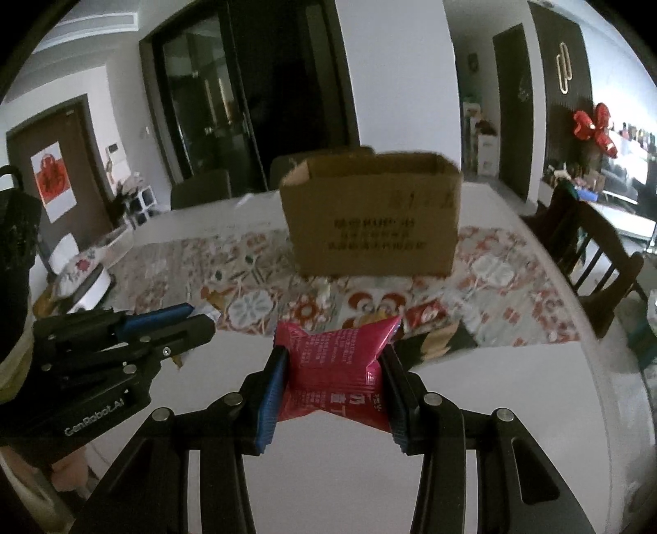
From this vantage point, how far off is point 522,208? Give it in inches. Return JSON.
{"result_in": 80.1}
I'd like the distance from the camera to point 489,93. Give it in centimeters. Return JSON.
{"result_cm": 228.9}
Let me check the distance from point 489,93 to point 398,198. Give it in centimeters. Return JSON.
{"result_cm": 389.1}
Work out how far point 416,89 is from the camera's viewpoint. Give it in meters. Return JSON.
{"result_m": 1.022}
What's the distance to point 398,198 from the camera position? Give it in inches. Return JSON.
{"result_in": 11.0}
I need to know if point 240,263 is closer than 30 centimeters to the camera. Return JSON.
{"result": false}
